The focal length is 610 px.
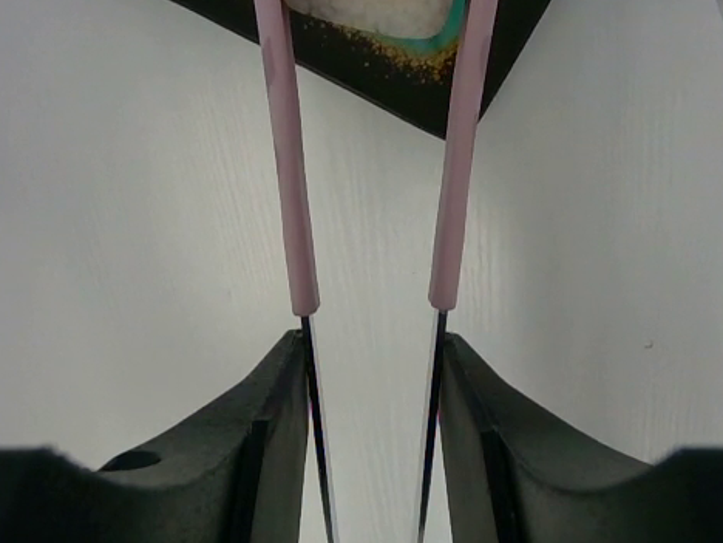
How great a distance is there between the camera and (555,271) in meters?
0.313

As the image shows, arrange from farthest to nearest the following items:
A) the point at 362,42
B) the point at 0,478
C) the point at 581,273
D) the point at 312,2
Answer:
the point at 581,273 > the point at 362,42 > the point at 312,2 > the point at 0,478

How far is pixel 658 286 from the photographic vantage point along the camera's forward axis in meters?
0.310

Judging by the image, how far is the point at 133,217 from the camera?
0.331 meters

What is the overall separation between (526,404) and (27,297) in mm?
350

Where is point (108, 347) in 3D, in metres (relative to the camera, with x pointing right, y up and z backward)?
(-0.154, -0.046, -0.373)

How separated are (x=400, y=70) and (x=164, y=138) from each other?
0.417ft

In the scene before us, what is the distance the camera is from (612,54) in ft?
0.866

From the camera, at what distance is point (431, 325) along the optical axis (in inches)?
13.28

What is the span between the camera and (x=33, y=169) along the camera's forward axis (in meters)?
0.326

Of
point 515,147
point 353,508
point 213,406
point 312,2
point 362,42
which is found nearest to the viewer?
point 213,406

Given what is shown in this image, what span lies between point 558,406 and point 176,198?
24.5 centimetres

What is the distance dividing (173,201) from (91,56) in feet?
0.262

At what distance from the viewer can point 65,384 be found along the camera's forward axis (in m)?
0.391

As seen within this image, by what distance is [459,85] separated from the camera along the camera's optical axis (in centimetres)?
13.1

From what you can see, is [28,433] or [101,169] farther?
[28,433]

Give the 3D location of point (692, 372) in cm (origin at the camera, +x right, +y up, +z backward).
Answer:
(18.5, -5.6, -33.0)

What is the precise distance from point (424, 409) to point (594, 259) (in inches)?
5.24

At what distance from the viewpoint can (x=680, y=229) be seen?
295 millimetres

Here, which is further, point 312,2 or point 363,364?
point 363,364

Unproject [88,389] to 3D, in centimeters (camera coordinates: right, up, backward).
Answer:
(-17.4, -7.5, -39.0)

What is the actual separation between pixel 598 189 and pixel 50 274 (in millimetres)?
306

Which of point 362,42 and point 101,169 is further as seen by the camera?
point 101,169
